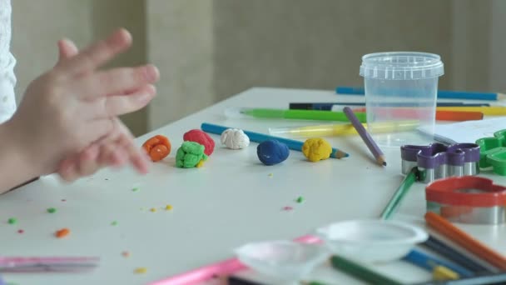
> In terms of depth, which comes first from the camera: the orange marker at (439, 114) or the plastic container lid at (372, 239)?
the plastic container lid
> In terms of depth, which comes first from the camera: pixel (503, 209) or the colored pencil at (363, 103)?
pixel (503, 209)
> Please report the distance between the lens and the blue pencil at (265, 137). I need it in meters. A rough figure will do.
0.91 m
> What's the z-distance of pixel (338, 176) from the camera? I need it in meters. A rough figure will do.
0.82 m
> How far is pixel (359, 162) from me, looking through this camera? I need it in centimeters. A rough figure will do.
85 cm
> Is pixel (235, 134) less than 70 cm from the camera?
no
